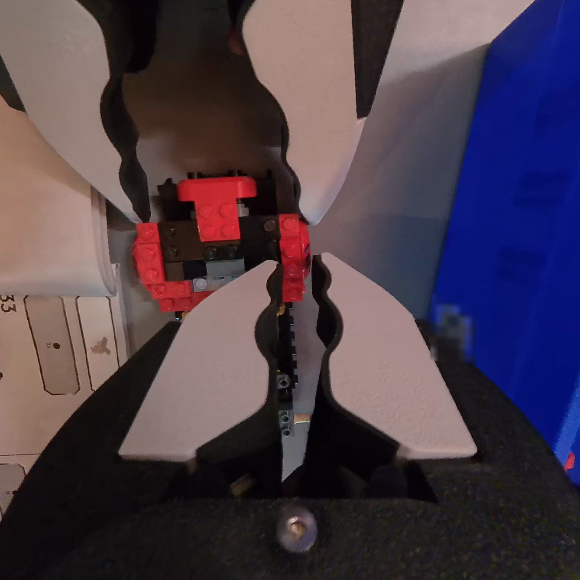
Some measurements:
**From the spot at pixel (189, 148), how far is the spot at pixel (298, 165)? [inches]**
2.5

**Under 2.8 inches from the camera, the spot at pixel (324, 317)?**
No

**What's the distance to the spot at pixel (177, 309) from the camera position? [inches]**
6.2

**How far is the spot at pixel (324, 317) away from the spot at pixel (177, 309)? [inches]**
3.2

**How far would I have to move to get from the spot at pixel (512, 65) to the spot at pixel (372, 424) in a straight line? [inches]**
5.6

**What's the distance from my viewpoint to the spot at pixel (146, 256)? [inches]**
5.5

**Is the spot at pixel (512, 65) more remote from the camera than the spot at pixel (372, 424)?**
Yes

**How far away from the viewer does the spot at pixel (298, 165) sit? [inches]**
4.5

